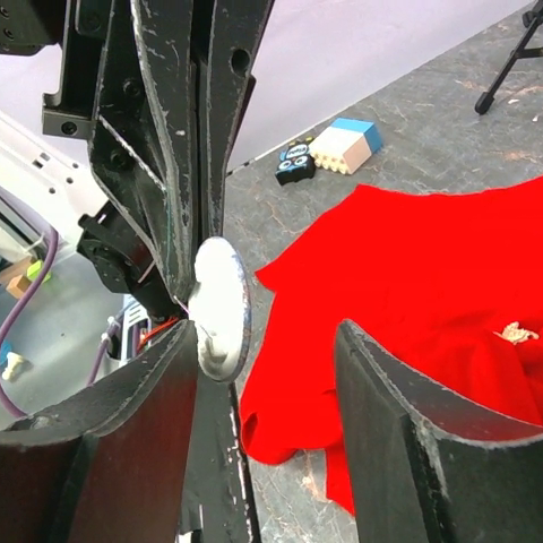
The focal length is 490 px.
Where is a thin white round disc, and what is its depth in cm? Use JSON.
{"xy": [221, 306], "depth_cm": 13.9}
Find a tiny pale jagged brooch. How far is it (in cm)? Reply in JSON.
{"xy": [515, 333], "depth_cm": 33.4}
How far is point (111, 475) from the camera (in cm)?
6.7
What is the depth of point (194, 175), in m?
0.158
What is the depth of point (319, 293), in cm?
46.0
